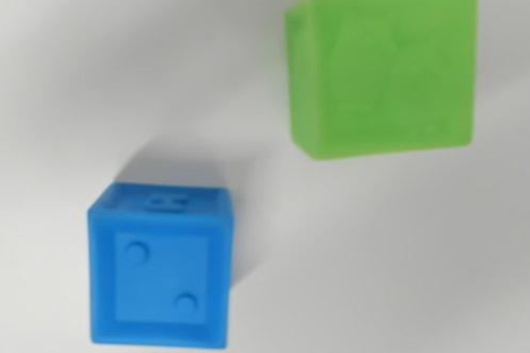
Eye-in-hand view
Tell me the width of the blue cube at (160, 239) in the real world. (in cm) 5.2 cm
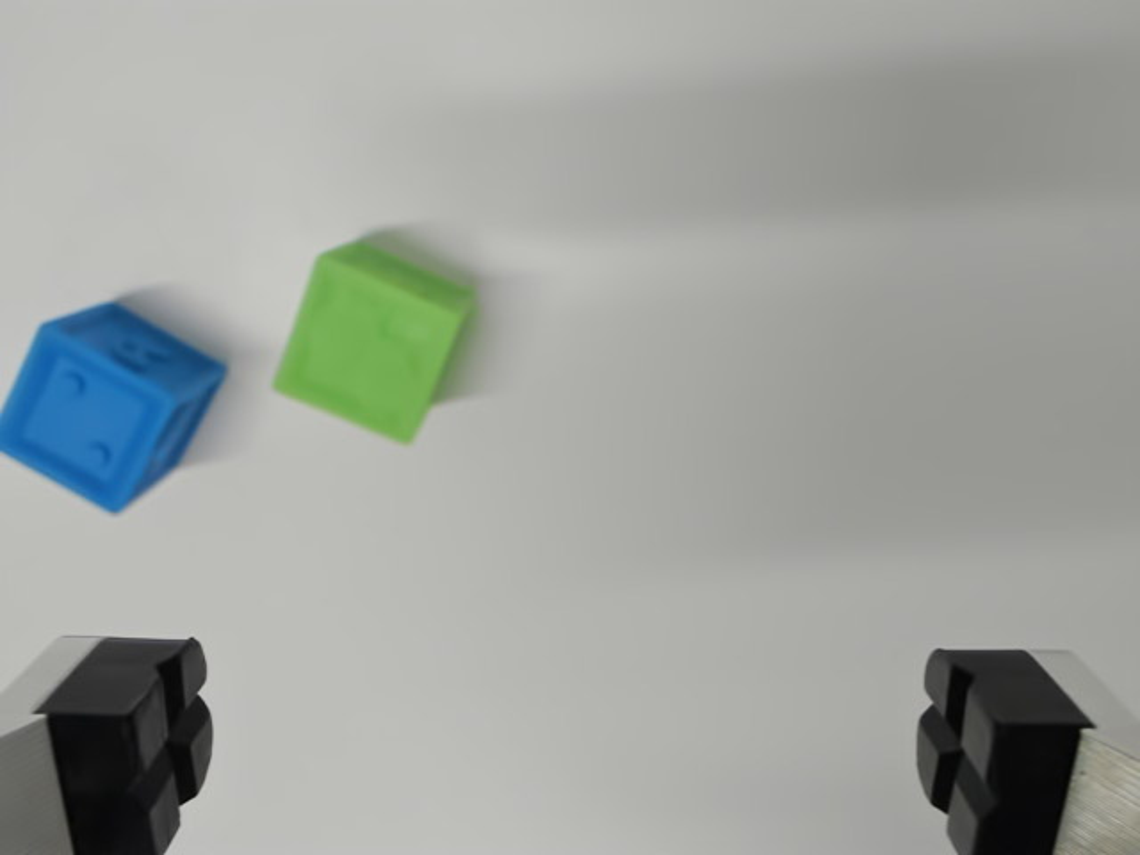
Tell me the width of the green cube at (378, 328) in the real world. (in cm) 5.5 cm
